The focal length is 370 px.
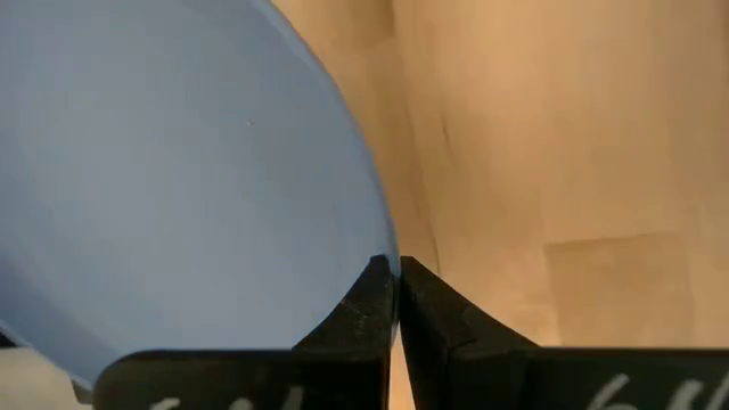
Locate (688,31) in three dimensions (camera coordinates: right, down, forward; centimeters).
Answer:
(11.0, -5.9, 12.3)

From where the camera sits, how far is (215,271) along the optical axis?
14.1 centimetres

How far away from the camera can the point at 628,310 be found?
0.143 meters

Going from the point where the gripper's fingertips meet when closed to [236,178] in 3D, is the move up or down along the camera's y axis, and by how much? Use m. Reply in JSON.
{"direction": "up", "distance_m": 0.028}

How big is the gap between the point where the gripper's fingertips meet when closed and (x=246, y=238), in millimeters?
58

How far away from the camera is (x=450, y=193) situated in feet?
0.546

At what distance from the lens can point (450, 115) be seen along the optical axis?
16.1 centimetres

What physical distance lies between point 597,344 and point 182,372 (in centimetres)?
16.6

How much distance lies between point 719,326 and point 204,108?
7.72 inches

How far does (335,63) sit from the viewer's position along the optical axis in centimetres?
18.1

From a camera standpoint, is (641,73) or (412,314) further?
(641,73)

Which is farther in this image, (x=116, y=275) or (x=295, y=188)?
(x=116, y=275)

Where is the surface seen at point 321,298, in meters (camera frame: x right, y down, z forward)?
(-0.014, 0.032, 0.129)

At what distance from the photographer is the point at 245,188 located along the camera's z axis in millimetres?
128

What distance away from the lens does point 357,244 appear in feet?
0.394

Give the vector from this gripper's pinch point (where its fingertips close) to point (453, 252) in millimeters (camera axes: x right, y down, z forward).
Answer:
(31, 2, 60)

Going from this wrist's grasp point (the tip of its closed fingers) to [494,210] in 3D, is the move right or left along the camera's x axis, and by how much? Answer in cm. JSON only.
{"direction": "right", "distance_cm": 4.6}

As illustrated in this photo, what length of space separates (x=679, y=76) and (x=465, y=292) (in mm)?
114

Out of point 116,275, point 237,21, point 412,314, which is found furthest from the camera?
point 116,275

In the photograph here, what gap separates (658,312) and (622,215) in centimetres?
3.9

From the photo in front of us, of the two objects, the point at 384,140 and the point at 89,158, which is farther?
the point at 384,140

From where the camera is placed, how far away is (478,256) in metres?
0.165

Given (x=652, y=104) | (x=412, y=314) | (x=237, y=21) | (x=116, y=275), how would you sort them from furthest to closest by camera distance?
(x=116, y=275) → (x=652, y=104) → (x=237, y=21) → (x=412, y=314)

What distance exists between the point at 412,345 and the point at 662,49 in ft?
0.437

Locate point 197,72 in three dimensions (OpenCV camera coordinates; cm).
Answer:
(-5.3, -4.3, 11.8)

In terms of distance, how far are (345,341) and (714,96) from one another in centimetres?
14.8

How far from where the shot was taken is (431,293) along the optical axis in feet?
0.267
